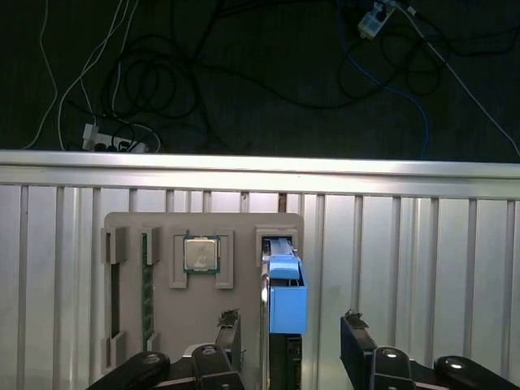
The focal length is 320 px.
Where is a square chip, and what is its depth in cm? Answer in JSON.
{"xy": [201, 249], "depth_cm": 31.8}
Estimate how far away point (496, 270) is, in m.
0.330
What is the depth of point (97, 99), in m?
1.173
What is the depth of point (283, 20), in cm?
111.1
